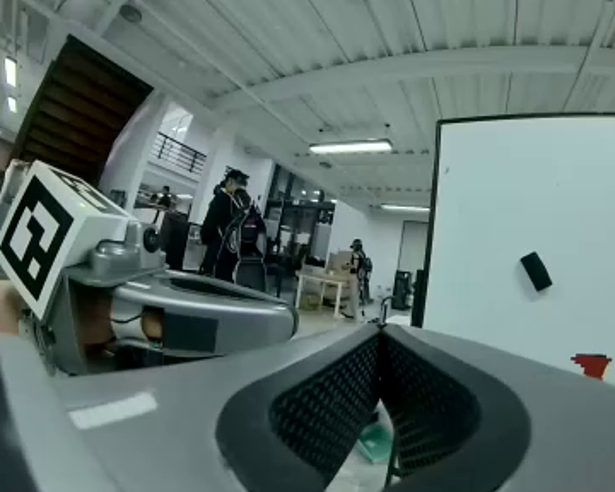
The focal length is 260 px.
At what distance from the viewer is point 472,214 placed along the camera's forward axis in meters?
0.671

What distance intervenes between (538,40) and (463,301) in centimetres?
196.0

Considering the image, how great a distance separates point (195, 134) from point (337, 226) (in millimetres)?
3221

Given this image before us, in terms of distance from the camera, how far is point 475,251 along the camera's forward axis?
2.146 ft

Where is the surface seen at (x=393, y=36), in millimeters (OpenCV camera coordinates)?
(561, -1598, 1510)

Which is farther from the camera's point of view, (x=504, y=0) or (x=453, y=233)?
(x=504, y=0)

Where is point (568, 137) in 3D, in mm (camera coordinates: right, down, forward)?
(764, -316, 469)

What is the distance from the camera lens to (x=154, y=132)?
290.2 centimetres

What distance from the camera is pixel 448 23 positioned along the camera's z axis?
3.925ft

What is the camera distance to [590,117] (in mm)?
413

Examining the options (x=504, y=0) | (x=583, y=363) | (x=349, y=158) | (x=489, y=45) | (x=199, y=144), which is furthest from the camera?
(x=199, y=144)

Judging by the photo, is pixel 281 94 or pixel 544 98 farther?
pixel 281 94

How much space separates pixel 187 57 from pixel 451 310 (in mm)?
3277

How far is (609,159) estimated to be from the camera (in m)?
0.382

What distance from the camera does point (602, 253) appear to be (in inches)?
15.83

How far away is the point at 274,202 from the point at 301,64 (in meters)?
2.611

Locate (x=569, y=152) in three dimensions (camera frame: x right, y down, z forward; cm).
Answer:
(75.4, -26.2, 46.8)

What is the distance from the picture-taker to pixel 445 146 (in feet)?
2.468

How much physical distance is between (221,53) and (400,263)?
3908 mm

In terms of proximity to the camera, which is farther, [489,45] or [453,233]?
[489,45]

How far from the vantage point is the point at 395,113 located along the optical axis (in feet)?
8.237

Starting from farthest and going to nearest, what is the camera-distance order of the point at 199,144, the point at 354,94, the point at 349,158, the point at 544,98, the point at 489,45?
the point at 199,144, the point at 349,158, the point at 354,94, the point at 544,98, the point at 489,45

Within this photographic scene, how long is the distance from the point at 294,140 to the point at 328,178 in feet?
2.598
